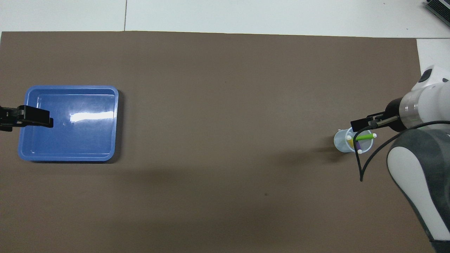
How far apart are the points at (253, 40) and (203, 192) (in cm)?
60.0
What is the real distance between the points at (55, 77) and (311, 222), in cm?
107.2
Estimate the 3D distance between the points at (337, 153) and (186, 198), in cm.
56.5
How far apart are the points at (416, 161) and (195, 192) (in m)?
0.662
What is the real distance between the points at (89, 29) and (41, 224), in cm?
72.4
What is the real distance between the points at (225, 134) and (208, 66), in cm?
27.2
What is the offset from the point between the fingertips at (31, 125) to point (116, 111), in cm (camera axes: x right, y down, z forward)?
4.8, -4.9, 31.6
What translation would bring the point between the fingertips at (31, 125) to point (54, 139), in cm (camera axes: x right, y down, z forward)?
-17.4, 4.8, 32.0
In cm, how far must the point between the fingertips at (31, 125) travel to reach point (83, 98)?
37.5
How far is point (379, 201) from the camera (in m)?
0.852
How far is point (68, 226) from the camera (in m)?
0.818
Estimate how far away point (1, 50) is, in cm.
92.6
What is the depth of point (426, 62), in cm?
92.5
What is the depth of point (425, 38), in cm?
93.7
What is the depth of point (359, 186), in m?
0.858
